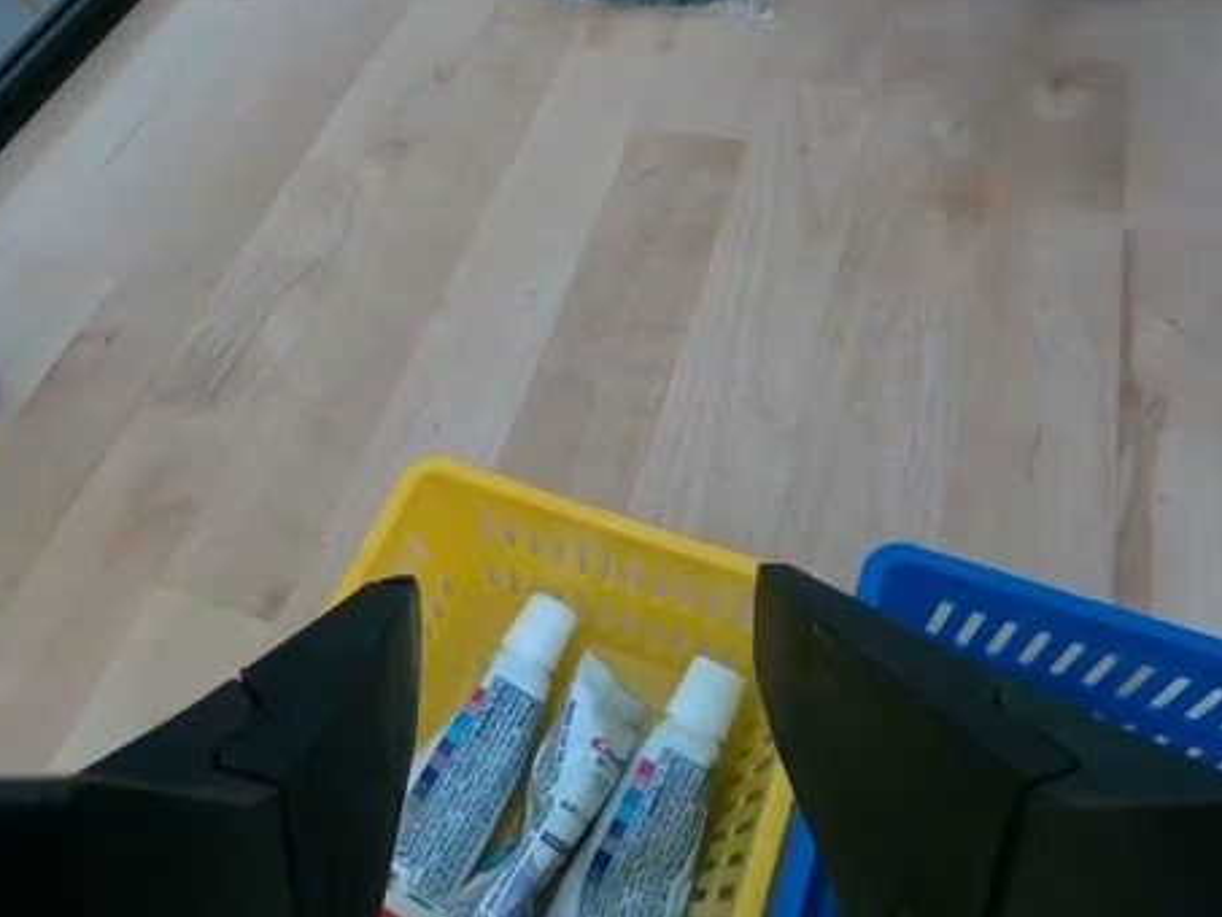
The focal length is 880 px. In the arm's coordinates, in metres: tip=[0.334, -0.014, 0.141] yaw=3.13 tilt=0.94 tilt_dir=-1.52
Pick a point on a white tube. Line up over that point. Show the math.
White tube: at (629, 877)
Going straight down, the gripper lands at: (584, 808)
Error right in the picture ≈ 0.010 m
Error up in the picture ≈ -0.015 m
Picture right, in the arm's axes = (cos(yaw), sin(yaw)) = (cos(3.13), sin(3.13)) = (-1.000, 0.012)
Picture up, in the arm's axes = (-sin(yaw), cos(yaw)) = (-0.012, -1.000)
Move = error right × picture right + error up × picture up = 0.010 × (-1.000, 0.012) + (-0.015) × (-0.012, -1.000) = (-0.010, 0.015) m
New position = tip + move = (0.334, -0.014) + (-0.010, 0.015) = (0.324, 0.001) m
Distance to move = √((-0.010)² + 0.015²) = 0.018 m
Lined up before the move (within 0.02 m)? 0.018 < 0.02, so yes
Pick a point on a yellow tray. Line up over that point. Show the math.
Yellow tray: at (489, 540)
Going straight down, the gripper lands at: (584, 808)
Error right in the picture ≈ -0.024 m
Error up in the picture ≈ 0.071 m
Picture right, in the arm's axes = (cos(yaw), sin(yaw)) = (cos(3.13), sin(3.13)) = (-1.000, 0.012)
Picture up, in the arm's axes = (-sin(yaw), cos(yaw)) = (-0.012, -1.000)
Move = error right × picture right + error up × picture up = -0.024 × (-1.000, 0.012) + 0.071 × (-0.012, -1.000) = (0.023, -0.071) m
New position = tip + move = (0.334, -0.014) + (0.023, -0.071) = (0.357, -0.085) m
Distance to move = √(0.023² + (-0.071)²) = 0.075 m
Lined up before the move (within 0.02 m)? 0.075 ≥ 0.02, so no
